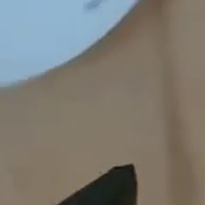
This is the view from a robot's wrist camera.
Need depth of the spot at x=141, y=149 from the camera. (Unit: cm) A rough figure will do.
About 20 cm
Give the depth of the spot at x=186, y=42 relative to the camera. (Unit: cm) A rough figure will do.
About 18 cm
What's the camera depth reading for the spot at x=98, y=17? (Unit: cm) A rough figure will do.
About 19 cm
In the actual world, the spot at x=141, y=149 is how far from the spot at x=33, y=67? (Unit: cm) A rough figure will do.
About 6 cm
Need depth of the spot at x=33, y=67 from the camera. (Unit: cm) A rough figure will do.
About 21 cm
What depth does the camera see the spot at x=147, y=94 at? (Unit: cm) A rough figure will do.
About 19 cm
What's the spatial distance between the spot at x=98, y=17 and the spot at x=108, y=159? (Unit: cm) A rough figure will do.
About 6 cm
